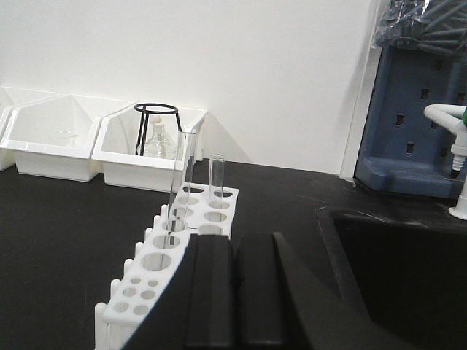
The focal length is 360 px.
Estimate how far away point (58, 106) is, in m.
0.75
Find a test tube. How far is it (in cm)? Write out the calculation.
Location: (179, 200)
Edge pixels: (174, 231), (187, 132)
Size in the image = √((187 − 174)² + (231 − 132)²) = 100 px
Physical size ≈ 9.1 cm
Distance from the camera = focal length × physical size / size in the image = 360 × 9.1 / 100 = 32.8 cm
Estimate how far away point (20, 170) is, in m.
0.64
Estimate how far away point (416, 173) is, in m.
0.71
